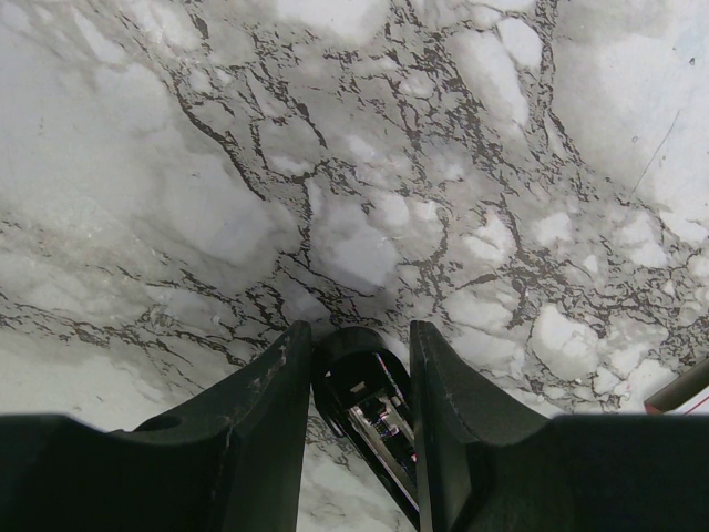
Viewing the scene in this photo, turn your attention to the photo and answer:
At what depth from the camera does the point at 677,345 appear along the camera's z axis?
0.193m

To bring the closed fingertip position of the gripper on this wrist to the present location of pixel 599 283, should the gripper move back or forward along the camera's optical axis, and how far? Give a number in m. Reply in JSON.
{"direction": "forward", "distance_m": 0.025}

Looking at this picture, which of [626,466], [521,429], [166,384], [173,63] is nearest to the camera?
[626,466]

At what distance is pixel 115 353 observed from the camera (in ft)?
0.472

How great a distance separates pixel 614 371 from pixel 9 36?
0.731 ft

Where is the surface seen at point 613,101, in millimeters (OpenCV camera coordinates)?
(86, -55, 154)

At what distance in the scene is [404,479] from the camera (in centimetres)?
14.6

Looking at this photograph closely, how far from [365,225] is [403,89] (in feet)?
0.136

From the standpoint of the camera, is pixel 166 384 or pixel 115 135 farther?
pixel 166 384

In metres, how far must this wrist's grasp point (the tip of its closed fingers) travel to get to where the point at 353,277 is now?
0.018

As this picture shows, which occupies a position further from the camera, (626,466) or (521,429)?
(521,429)

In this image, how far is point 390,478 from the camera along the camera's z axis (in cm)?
14.7

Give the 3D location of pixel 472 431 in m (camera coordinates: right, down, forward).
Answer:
(0.016, 0.023, 0.065)

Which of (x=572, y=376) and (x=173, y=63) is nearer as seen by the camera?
(x=173, y=63)

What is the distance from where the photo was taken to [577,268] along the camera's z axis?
0.558ft

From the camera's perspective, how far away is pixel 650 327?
187 mm

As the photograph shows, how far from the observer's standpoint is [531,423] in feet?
0.236

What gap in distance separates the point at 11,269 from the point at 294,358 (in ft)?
0.265

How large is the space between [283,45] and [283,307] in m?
0.075

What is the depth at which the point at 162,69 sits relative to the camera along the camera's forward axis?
125mm

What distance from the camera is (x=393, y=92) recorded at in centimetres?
13.8

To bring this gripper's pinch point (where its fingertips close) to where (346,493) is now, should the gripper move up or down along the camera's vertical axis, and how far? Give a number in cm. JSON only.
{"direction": "down", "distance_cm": 6.4}

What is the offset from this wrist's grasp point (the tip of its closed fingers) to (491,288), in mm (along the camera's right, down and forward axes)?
(45, -13, 16)

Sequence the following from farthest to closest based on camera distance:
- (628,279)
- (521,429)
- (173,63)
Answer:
(628,279)
(173,63)
(521,429)

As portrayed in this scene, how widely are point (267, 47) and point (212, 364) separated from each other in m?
0.093

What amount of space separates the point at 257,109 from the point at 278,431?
0.085 metres

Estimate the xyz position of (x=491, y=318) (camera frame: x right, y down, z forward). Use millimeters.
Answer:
(49, 19, 169)
